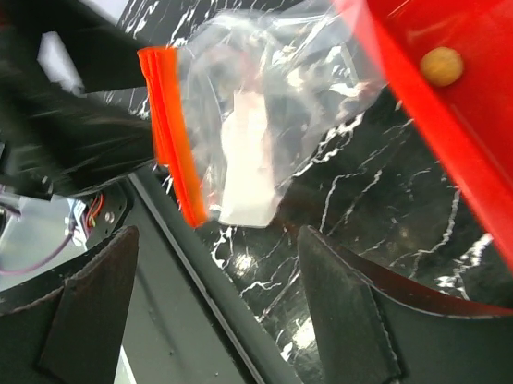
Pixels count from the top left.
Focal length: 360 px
Measured along the approach axis, the fingertips are short of the small brown ball by 115 mm.
The distance separating the red tray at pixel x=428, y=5 from the fingertips is 234 mm.
The remaining forward travel before the fingers are even with the orange strip at pixel x=157, y=60 is 64 mm.
To line up with the small brown ball, the gripper must shift right.
To line the gripper up with the orange strip at pixel x=157, y=60, it needs to move 26 mm left.
